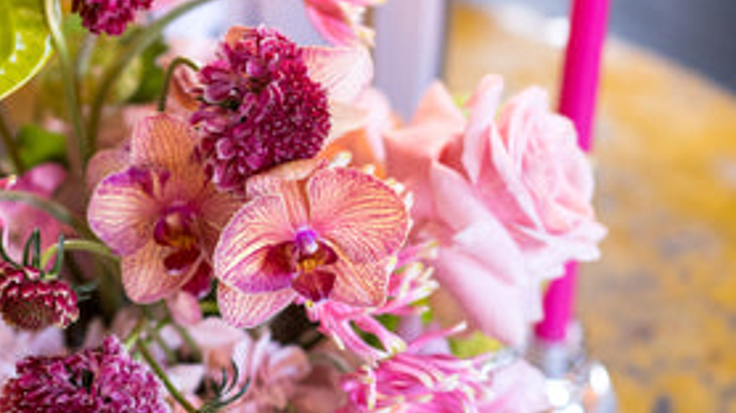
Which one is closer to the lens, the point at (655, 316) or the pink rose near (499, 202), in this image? the pink rose near (499, 202)
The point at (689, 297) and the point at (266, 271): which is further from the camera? the point at (689, 297)
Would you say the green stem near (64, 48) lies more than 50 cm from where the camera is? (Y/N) Y
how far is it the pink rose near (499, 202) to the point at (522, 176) about 1.2 cm
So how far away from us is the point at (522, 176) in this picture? about 66.6 cm
